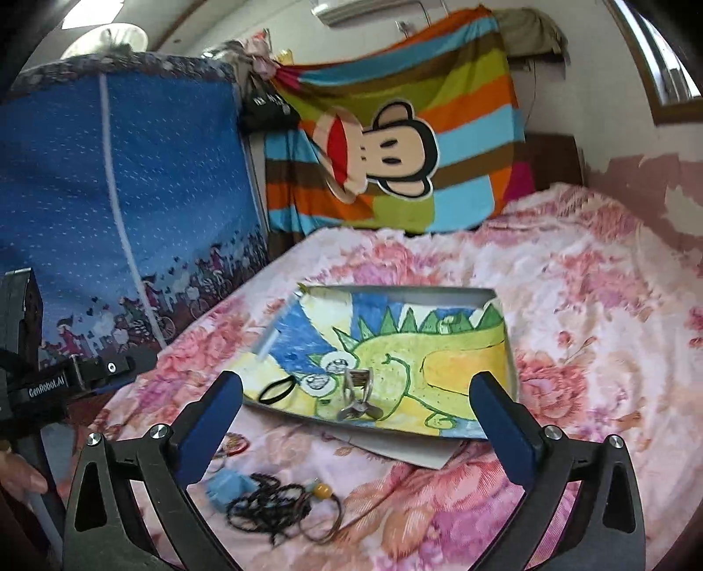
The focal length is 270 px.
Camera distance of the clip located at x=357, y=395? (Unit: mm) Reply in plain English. From the lens, the clip located at x=357, y=395 is about 288 mm away.
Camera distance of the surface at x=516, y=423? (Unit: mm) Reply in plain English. From the viewpoint of this photo, the surface at x=516, y=423 is 67 mm away.
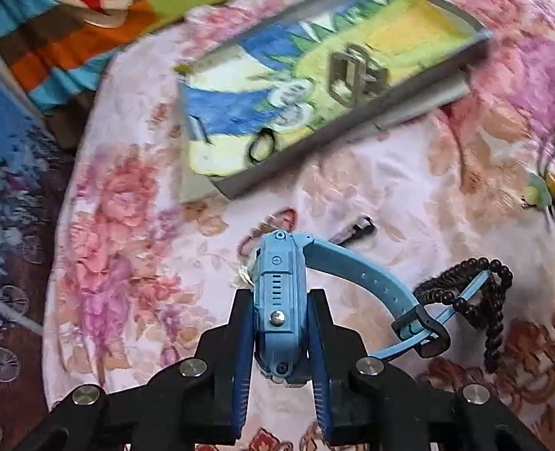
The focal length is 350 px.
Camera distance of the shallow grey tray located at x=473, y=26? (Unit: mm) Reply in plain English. From the lens, the shallow grey tray located at x=473, y=26 is about 311 mm away.
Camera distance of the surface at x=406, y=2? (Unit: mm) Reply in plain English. From the viewpoint of this photo, the surface at x=406, y=2 is 389 mm away.
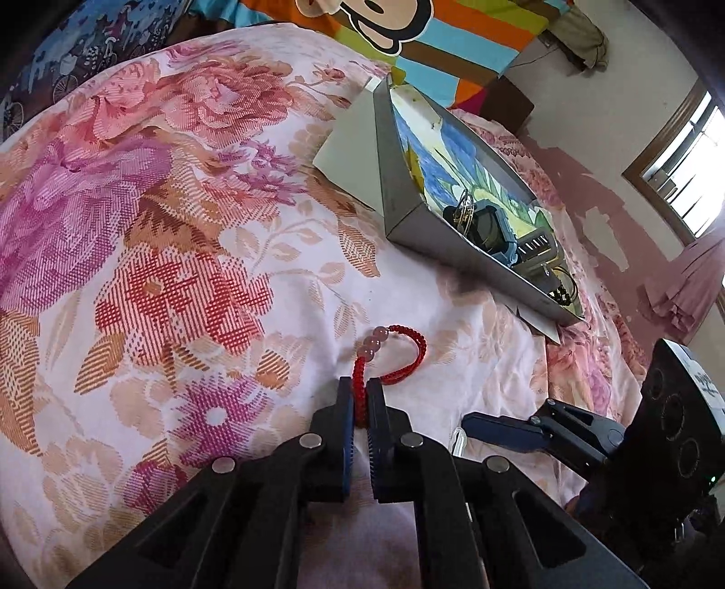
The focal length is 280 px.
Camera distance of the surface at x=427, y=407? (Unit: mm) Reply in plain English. From the lens, the surface at x=427, y=407 is about 123 mm away.
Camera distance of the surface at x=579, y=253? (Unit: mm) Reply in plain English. From the viewpoint of this photo, the surface at x=579, y=253 is 760 mm away.
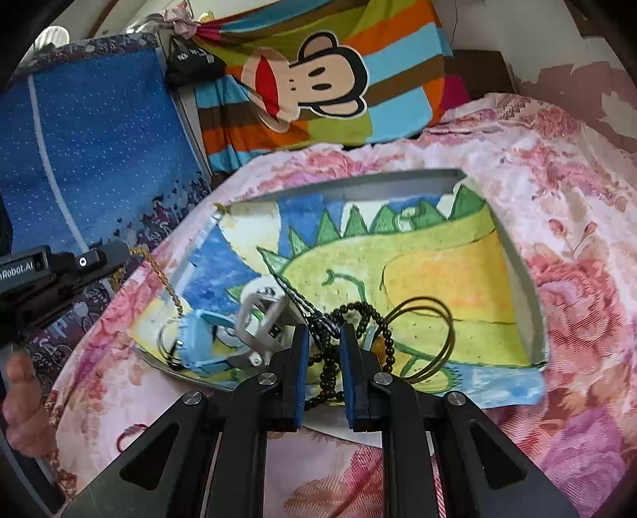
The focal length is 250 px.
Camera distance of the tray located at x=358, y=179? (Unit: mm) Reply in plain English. From the lens, the tray located at x=358, y=179 is about 289 mm away.
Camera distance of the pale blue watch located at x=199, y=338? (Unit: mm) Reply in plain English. From the viewpoint of this photo, the pale blue watch located at x=199, y=338 is 180 mm away.
